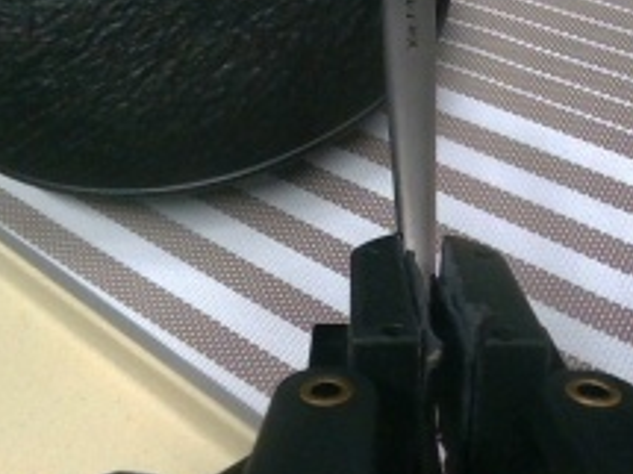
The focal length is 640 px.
The spot at pixel 131,440 sits 181 mm from the camera.
Comparing the spot at pixel 222,60 with the spot at pixel 290,119, the nearer to the camera is the spot at pixel 290,119.
The spot at pixel 181,75 has a depth from the camera of 258 mm.
The spot at pixel 381,151 lies at roughly 233 mm from the camera.
